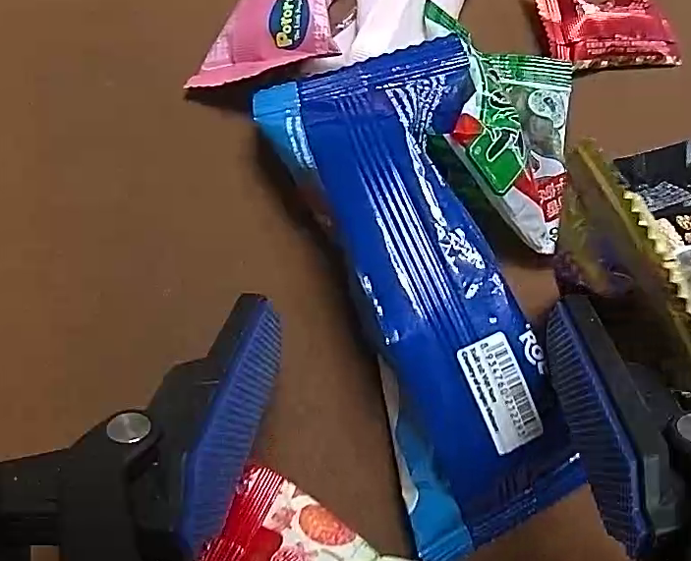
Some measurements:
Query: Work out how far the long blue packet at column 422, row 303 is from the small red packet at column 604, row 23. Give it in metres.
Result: They're about 0.149m apart.
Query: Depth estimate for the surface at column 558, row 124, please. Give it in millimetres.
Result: About 157mm.
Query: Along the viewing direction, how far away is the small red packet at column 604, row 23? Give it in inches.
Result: Somewhere near 7.8in.
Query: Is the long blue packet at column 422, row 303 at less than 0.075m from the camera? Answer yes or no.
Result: No
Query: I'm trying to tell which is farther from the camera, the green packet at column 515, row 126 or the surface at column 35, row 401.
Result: The green packet at column 515, row 126 sits farther back.
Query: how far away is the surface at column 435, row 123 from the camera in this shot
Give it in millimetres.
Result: 140mm, roughly.
